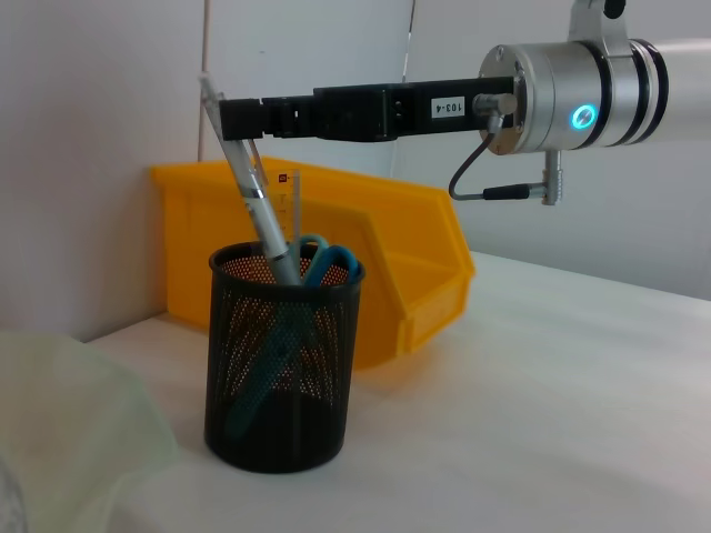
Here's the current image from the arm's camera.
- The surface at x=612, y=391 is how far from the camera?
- Maybe 49.7 centimeters.
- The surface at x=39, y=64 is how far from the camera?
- Maybe 40.7 centimeters.
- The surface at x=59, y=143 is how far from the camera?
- Maybe 43.0 centimeters.
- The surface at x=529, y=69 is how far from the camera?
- Maybe 31.3 centimeters.
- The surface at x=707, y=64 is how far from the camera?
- Maybe 33.2 centimeters.
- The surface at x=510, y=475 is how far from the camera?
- Maybe 37.5 centimeters.
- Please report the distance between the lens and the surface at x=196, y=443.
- Looks like 37.3 centimeters.
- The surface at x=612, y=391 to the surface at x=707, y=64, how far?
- My estimate is 25.2 centimeters.
